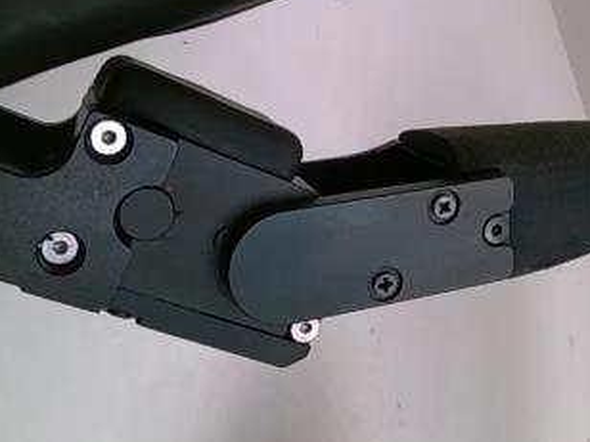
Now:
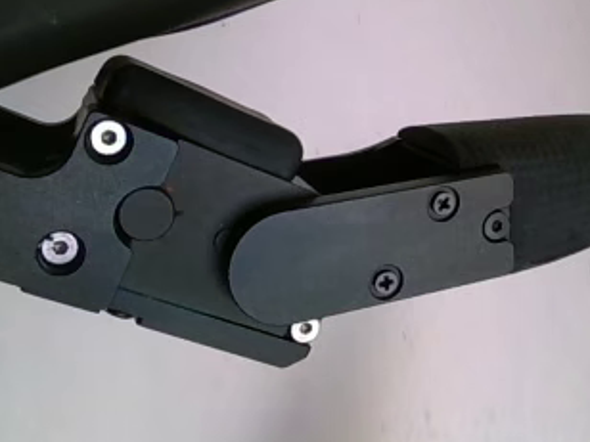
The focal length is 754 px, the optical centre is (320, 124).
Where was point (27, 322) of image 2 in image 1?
[10, 323]
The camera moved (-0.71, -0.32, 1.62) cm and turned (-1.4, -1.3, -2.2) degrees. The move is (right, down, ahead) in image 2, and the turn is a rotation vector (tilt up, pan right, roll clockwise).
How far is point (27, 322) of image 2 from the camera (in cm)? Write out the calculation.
Same point in image 1: (10, 323)
Lens distortion: small
Without the rotation = (10, 323) rotated by (1.4, 1.3, 2.2) degrees = (25, 290)
Disparity in y = 290 - 322 = -32 px
Pixels from centre = 290 - 124 = 166 px
Depth = (focal length * move down - pixels from centre * move ahead) / disparity = (754 * (-0.32) - 166 * 1.62) / (-32) = (-241.28 - 268.92) / (-32) = -510.2 / (-32) = 15.9 cm
